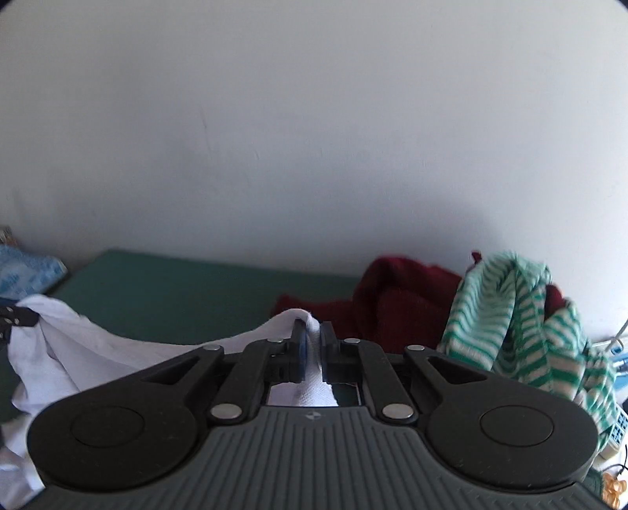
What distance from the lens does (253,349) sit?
0.308 ft

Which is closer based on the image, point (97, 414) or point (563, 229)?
point (97, 414)

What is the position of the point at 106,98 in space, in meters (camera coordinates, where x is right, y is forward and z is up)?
(-0.316, 0.294, 0.242)

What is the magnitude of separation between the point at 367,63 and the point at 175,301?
39.4 cm

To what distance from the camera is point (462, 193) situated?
1.106 feet

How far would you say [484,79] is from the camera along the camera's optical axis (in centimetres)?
26.2

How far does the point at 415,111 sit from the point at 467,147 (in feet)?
0.265

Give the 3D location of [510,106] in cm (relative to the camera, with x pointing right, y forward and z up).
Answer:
(24.1, 27.3, 19.7)

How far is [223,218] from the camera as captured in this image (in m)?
0.376

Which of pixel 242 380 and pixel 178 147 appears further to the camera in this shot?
pixel 178 147

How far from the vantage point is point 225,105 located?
303 mm

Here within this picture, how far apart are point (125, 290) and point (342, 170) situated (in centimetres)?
37.3

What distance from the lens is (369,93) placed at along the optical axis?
0.290 metres

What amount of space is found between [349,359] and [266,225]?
29.7 cm

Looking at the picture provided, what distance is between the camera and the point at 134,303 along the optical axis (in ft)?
1.196

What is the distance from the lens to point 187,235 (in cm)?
39.4

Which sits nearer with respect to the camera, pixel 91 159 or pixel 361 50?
pixel 361 50

